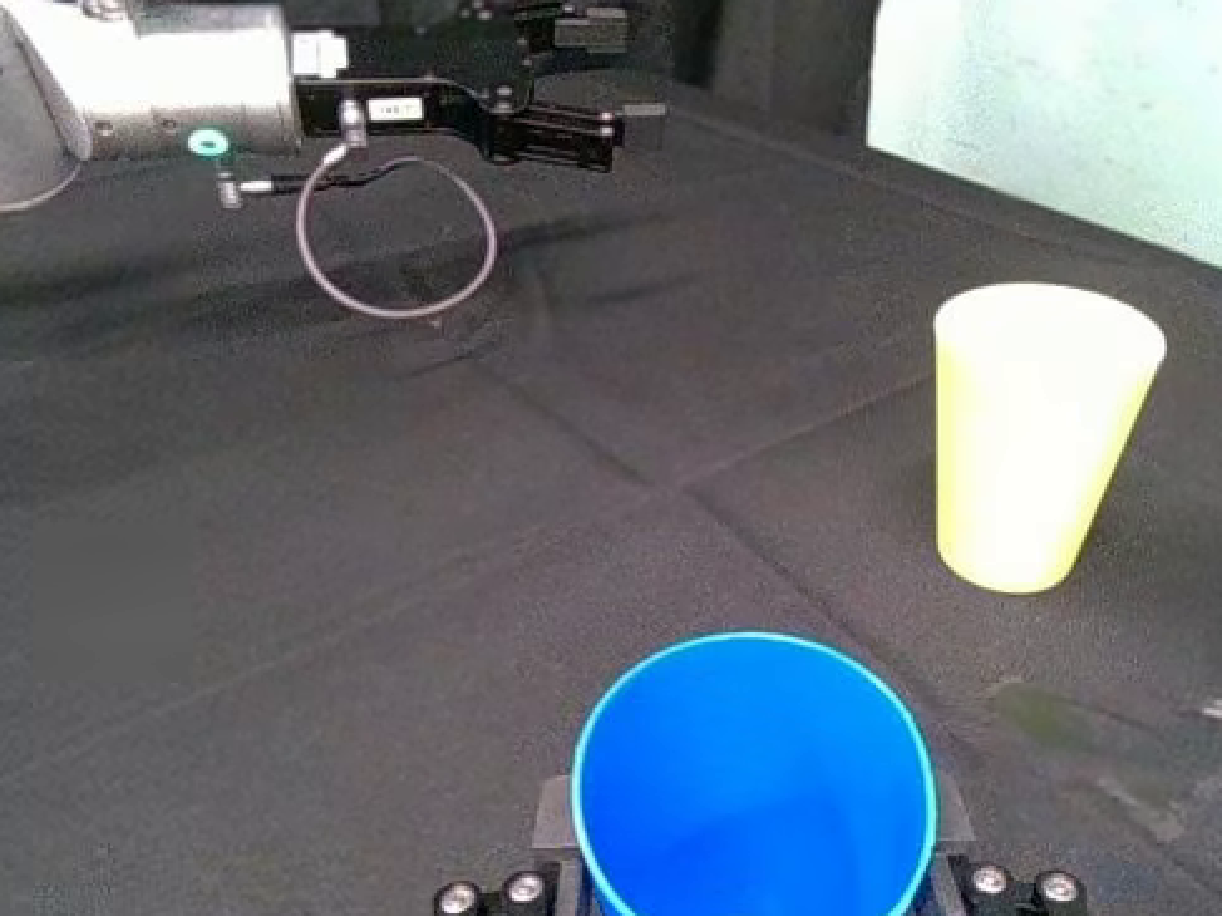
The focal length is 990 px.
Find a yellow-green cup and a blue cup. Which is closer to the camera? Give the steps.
Yellow-green cup: at (1030, 508), depth ~ 28.8 cm
Blue cup: at (751, 789), depth ~ 18.9 cm
Comparison: 18.9 < 28.8
Closer: blue cup
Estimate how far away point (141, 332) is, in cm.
48.7
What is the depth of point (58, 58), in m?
0.357
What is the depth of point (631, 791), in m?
0.180
